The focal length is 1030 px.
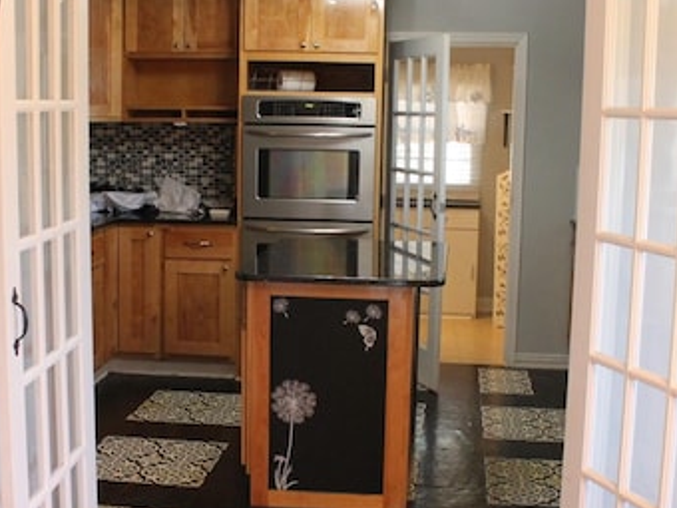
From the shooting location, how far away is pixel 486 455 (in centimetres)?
473

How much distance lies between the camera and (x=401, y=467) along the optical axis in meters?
3.89

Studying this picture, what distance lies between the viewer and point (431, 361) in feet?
18.8

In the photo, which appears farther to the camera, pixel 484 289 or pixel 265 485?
pixel 484 289

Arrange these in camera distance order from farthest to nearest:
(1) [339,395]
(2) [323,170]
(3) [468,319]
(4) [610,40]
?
(3) [468,319] > (2) [323,170] > (1) [339,395] > (4) [610,40]

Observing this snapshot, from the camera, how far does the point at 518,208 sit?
6.31m

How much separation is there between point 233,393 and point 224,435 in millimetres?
737

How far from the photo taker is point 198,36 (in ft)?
19.5

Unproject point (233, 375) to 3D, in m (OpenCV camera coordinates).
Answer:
(-0.61, 0.71, 5.97)

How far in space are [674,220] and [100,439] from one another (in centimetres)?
303

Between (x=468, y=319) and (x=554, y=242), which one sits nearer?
(x=554, y=242)

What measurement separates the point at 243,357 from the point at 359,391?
472 mm

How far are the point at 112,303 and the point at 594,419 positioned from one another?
356 centimetres

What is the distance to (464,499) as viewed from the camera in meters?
4.15

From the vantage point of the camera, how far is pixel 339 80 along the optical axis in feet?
20.0

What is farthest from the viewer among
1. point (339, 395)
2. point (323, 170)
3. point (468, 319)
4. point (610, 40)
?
point (468, 319)

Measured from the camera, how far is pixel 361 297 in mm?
3798

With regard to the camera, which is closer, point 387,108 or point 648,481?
point 648,481

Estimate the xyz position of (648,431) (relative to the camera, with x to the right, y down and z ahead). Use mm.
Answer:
(815, 468, 2741)

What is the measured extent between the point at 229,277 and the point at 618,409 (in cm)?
329

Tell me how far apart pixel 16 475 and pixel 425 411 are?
3333 millimetres

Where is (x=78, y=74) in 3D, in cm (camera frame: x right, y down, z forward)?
(-70, -48, 276)

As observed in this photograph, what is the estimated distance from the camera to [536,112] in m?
6.22
